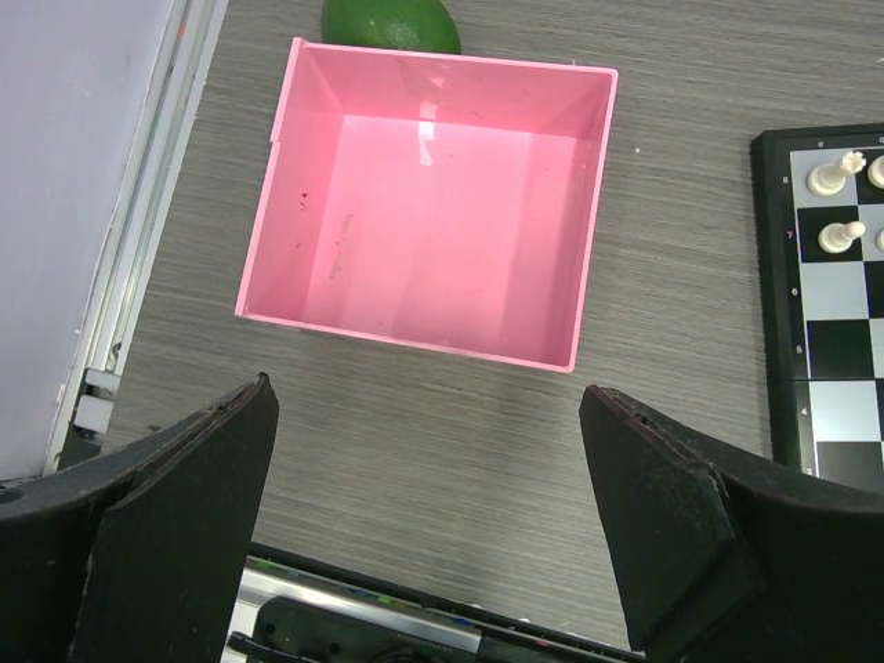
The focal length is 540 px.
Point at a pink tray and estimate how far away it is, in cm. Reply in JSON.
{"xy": [424, 220], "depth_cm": 33.5}
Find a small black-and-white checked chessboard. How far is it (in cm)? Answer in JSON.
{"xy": [823, 297], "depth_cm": 28.9}
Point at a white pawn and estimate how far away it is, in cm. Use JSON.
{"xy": [826, 178], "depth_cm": 28.7}
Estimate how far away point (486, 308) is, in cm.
32.4
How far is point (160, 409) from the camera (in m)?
0.346
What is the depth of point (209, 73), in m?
0.368
